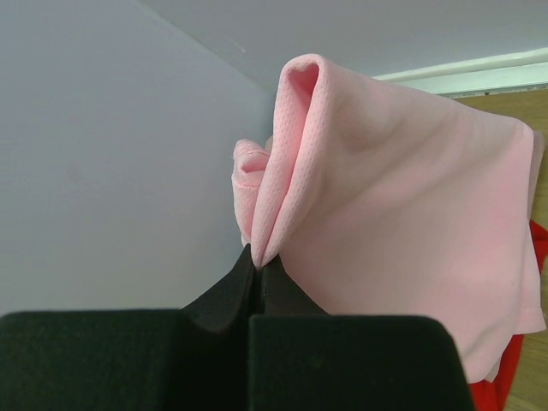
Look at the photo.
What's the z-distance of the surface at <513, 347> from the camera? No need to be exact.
0.26 m
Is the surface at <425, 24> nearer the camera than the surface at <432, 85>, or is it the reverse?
the surface at <425, 24>
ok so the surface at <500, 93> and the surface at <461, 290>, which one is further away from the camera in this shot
the surface at <500, 93>
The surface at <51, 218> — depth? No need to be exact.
0.32 m
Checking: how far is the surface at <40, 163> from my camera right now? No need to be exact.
0.31 m
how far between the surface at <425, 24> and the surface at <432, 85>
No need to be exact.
0.08 m
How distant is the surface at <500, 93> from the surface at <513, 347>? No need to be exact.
0.22 m
